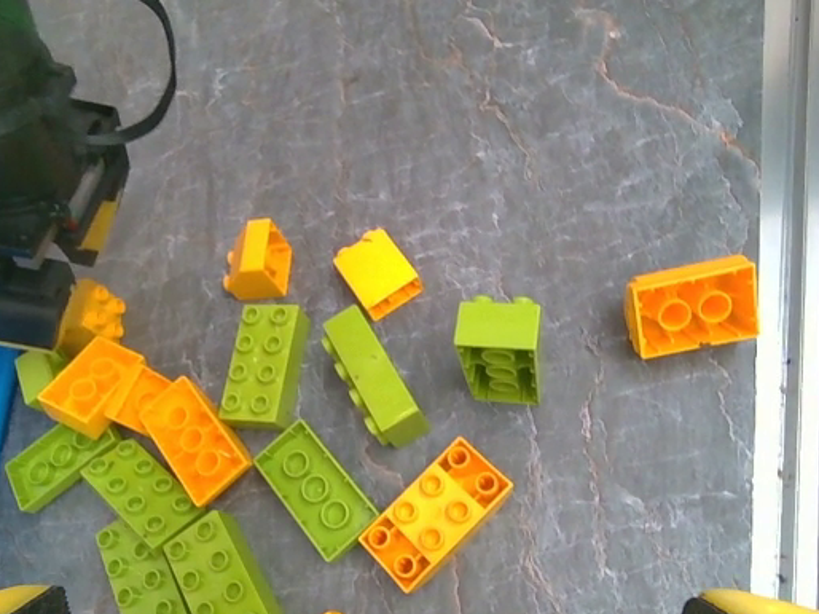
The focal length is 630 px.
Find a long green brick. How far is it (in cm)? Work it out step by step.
Position in the image: (301, 471)
Endpoints: (274, 440), (356, 541)
Size in the image = sqrt((356 - 274)**2 + (541 - 440)**2) = 130 px
Real size ~ 6.4 cm
Distance from the camera = focal length * real size / size in the image = 630 * 6.4 / 130 = 31.0 cm
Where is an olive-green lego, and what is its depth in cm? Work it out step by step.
Position in the image: (235, 606)
Endpoints: (186, 605), (259, 569)
Size in the image = sqrt((259 - 186)**2 + (605 - 569)**2) = 81 px
Real size ~ 3.6 cm
Distance from the camera = focal length * real size / size in the image = 630 * 3.6 / 81 = 28.0 cm
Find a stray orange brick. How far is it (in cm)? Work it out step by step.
Position in the image: (206, 455)
Endpoints: (166, 460), (219, 420)
Size in the image = sqrt((219 - 166)**2 + (460 - 420)**2) = 66 px
Real size ~ 3.3 cm
Distance from the camera = focal length * real size / size in the image = 630 * 3.3 / 66 = 31.5 cm
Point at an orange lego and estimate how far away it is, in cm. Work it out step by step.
Position in the image: (701, 303)
Endpoints: (685, 266), (700, 344)
Size in the image = sqrt((700 - 685)**2 + (344 - 266)**2) = 79 px
Real size ~ 3.4 cm
Distance from the camera = focal length * real size / size in the image = 630 * 3.4 / 79 = 27.1 cm
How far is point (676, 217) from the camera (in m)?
0.305
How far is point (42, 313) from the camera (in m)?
0.286
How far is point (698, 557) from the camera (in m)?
0.251
